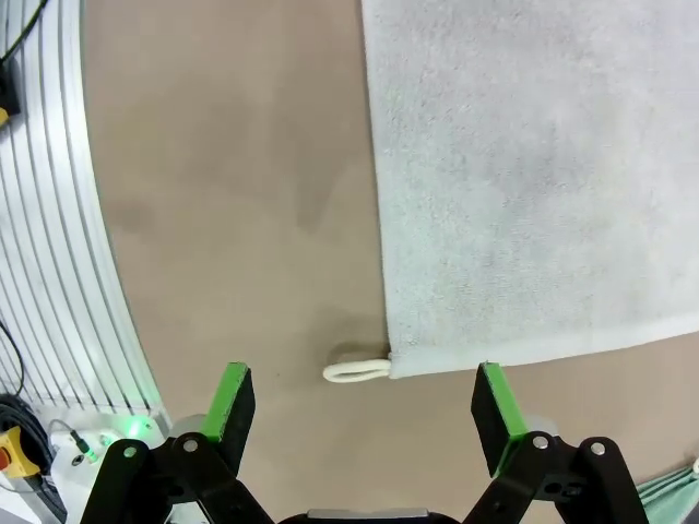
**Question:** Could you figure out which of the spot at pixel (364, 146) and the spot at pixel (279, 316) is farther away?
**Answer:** spot at pixel (279, 316)

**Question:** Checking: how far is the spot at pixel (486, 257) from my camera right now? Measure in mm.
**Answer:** 193

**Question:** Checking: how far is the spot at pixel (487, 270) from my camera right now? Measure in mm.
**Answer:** 195

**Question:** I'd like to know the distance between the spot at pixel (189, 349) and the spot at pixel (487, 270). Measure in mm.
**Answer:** 172

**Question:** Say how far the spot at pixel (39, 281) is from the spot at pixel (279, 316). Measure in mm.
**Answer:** 355

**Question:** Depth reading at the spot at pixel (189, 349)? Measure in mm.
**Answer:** 216

